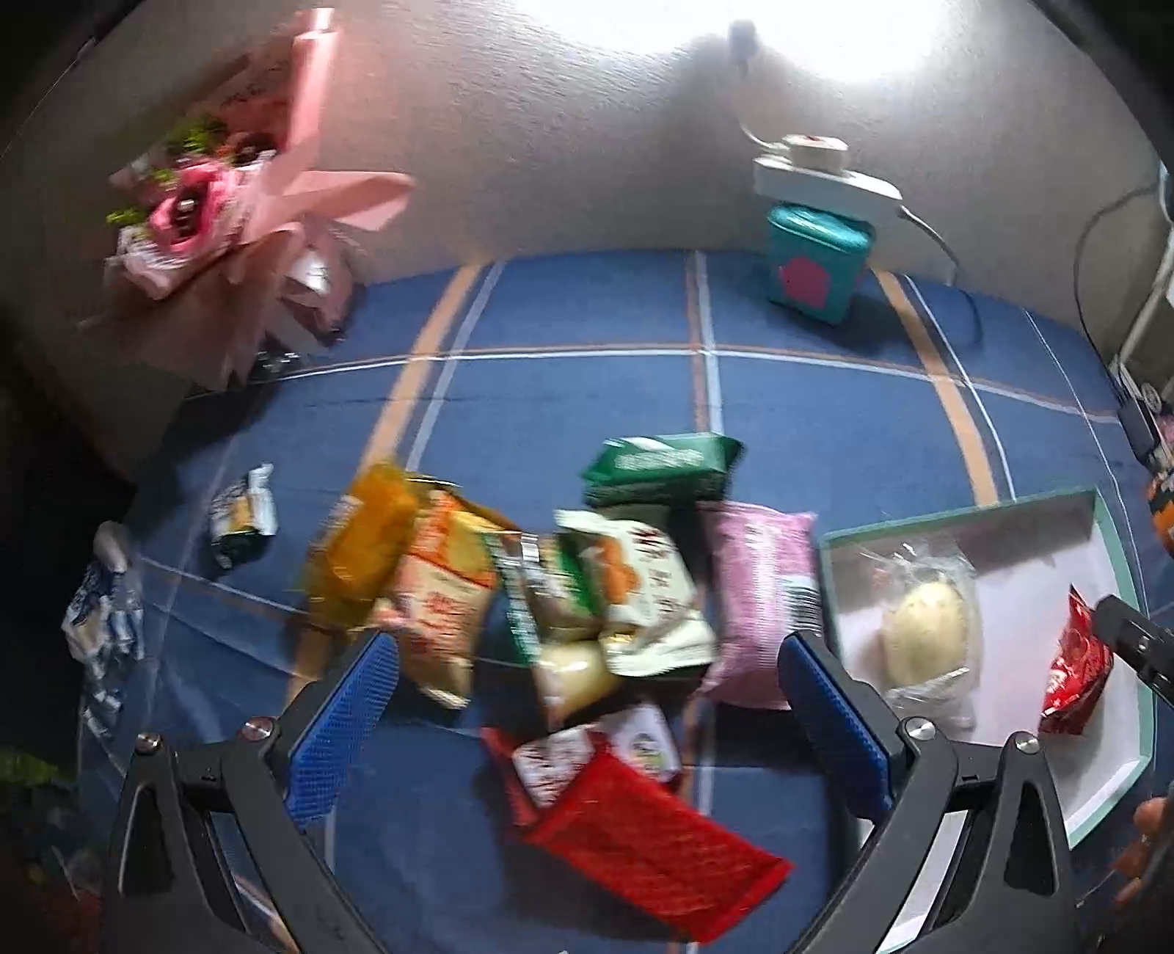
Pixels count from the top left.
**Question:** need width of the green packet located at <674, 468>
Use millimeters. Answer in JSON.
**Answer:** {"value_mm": 35}

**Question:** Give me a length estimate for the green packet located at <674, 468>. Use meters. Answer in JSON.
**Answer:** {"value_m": 0.077}

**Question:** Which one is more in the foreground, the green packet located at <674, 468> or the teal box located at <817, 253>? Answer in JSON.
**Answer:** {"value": "green packet"}

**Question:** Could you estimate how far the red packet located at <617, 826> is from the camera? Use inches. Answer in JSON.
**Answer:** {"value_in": 5.9}

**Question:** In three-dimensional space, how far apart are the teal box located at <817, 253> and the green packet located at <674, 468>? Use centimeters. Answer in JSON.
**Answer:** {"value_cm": 22.0}

